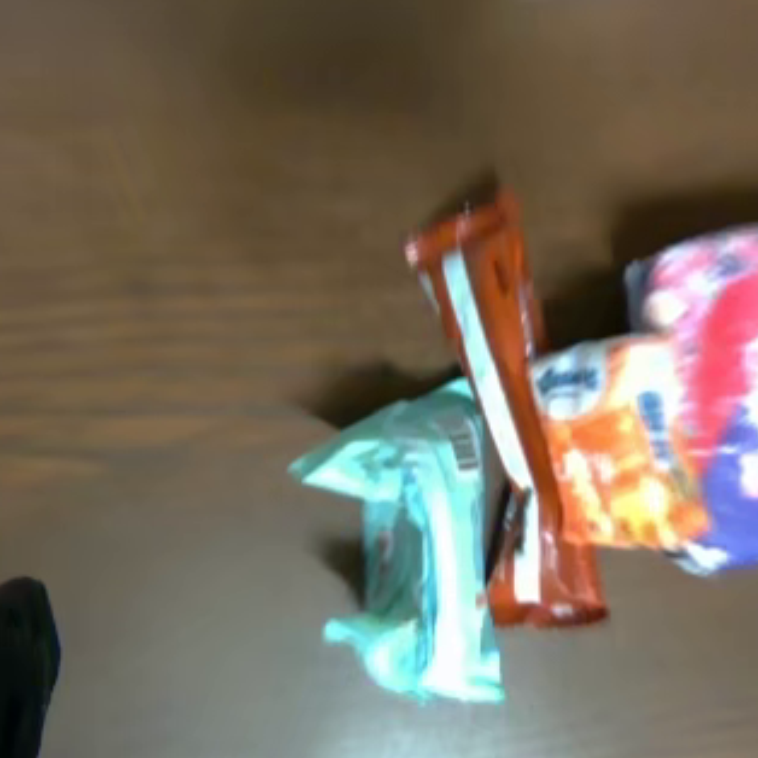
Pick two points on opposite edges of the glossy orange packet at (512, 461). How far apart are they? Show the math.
True span: about 16.6 cm
Endpoints: (458, 216), (548, 624)
Span in pixels = sqrt((548 - 458)^2 + (624 - 216)^2) = 418 px
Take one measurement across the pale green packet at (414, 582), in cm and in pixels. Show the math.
True span: about 10.6 cm
Endpoints: (380, 410), (437, 694)
Span in pixels = sqrt((437 - 380)^2 + (694 - 410)^2) = 290 px
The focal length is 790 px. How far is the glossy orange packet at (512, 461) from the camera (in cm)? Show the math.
Depth = focal length * true span / span in pixels = 790 * 16.6 / 418 = 31.4 cm
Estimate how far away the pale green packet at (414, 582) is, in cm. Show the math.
Depth = focal length * true span / span in pixels = 790 * 10.6 / 290 = 28.9 cm
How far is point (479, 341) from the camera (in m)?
0.307
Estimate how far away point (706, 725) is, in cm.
33.1
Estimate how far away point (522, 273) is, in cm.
31.5
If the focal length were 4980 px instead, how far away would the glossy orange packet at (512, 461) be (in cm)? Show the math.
Depth = focal length * true span / span in pixels = 4980 * 16.6 / 418 = 197.8 cm
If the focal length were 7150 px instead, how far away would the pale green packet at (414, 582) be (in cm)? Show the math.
Depth = focal length * true span / span in pixels = 7150 * 10.6 / 290 = 261.3 cm
